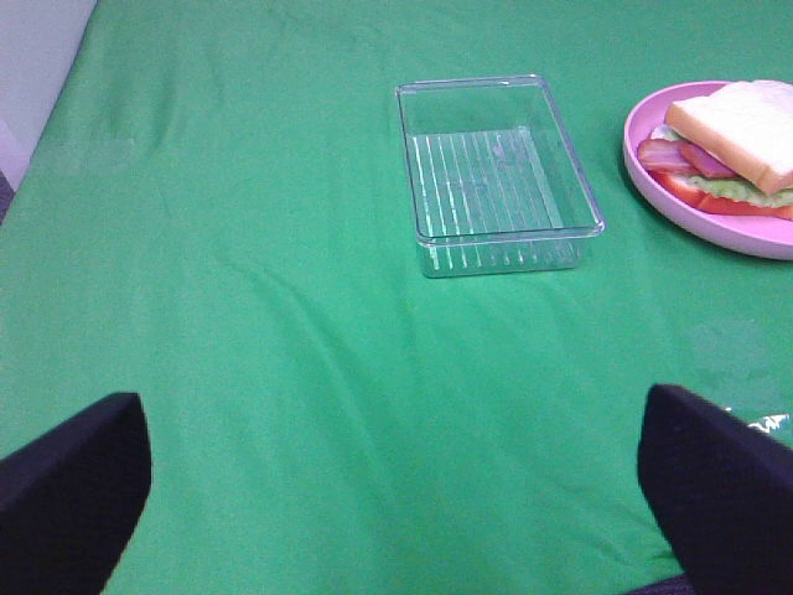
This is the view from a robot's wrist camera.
Input: Along the approach direction, how far is the round pink plate near (758, 236) past the fingertips? I need it in cm.
Output: 32.5 centimeters
Input: Where does the round pink plate near (758, 236) sit, left or right, with respect to the gripper?
Output: Right
